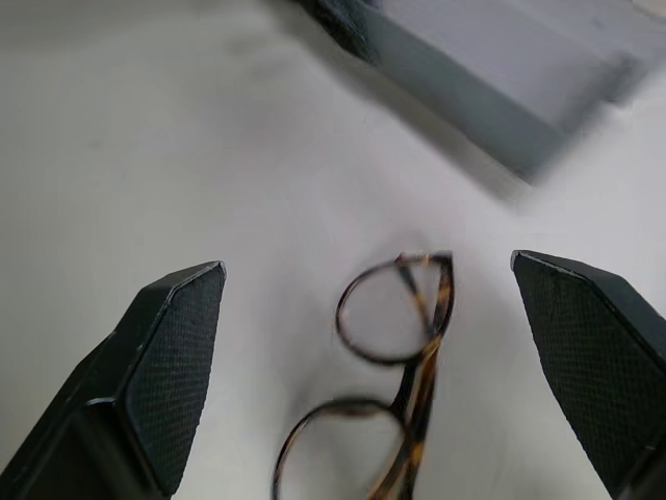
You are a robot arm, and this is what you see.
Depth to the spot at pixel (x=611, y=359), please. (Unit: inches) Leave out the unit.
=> 2.6
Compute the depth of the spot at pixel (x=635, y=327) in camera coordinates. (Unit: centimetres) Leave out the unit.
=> 6.2
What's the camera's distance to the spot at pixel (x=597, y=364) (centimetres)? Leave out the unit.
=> 6.9
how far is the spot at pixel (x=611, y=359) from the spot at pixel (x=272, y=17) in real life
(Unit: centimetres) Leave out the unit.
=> 30.2
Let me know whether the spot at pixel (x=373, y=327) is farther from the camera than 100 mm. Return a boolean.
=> True
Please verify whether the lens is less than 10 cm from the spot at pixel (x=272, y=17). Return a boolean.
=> False
